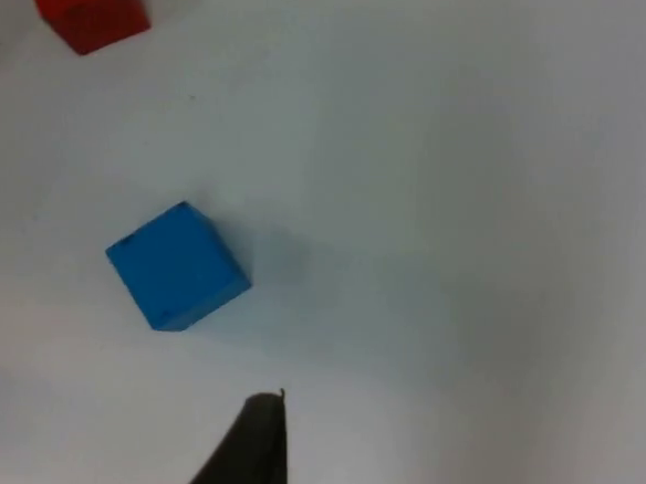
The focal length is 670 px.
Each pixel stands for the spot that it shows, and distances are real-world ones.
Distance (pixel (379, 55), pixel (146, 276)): 7.5 inches
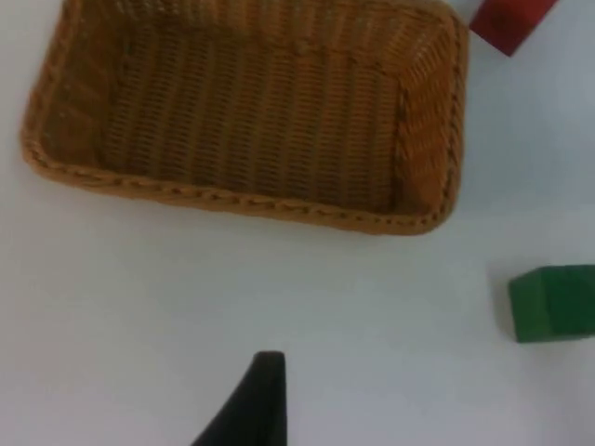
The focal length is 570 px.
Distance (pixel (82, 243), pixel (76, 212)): 1.0 inches
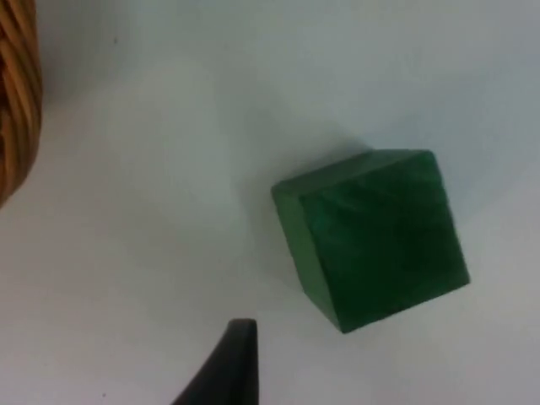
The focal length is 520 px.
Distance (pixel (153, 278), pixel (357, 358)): 3.7 inches
